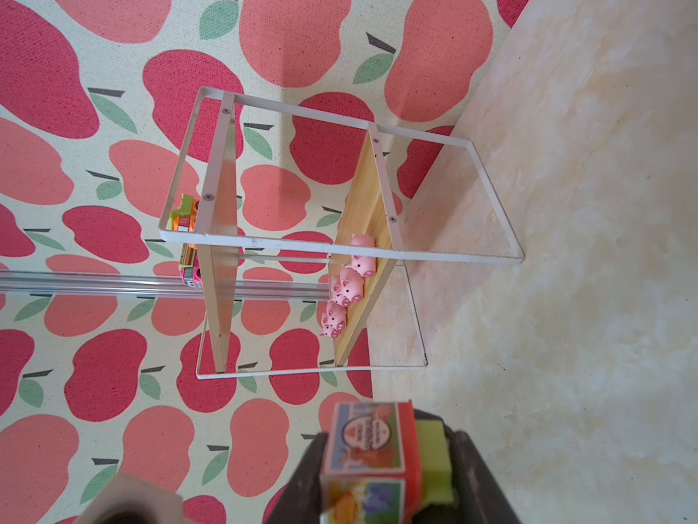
In this picture, how far from the camera is point column 486, row 287? Answer: 425 mm
Give the depth of point column 90, row 128 relative to the camera. Answer: 566 mm
Give me the range from the camera to point column 386, row 258. Answer: 326 mm
Tell me how far into the scene point column 275, row 108 sits, measured from the camera. Answer: 418 mm
Tell me which of point column 187, row 463 and point column 346, row 510 is more distant from the lens. Answer: Point column 187, row 463
Camera-to-point column 428, row 42 range? Answer: 445 mm
So how far is point column 187, row 463 from point column 386, row 258? Answer: 704 mm
